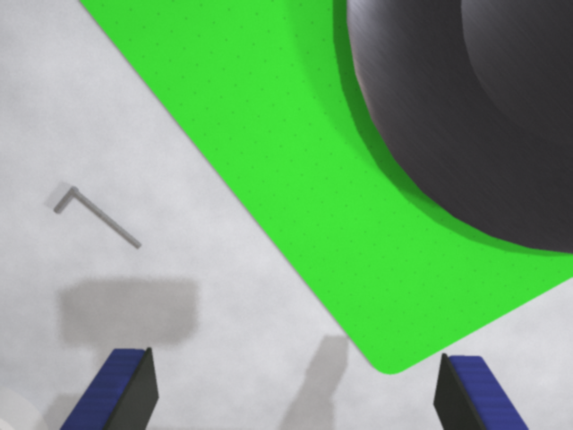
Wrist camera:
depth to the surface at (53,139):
0.211 m
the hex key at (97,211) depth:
0.219 m
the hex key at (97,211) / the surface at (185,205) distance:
0.051 m
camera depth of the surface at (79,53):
0.197 m
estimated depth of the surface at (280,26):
0.189 m
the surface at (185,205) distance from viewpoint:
0.221 m
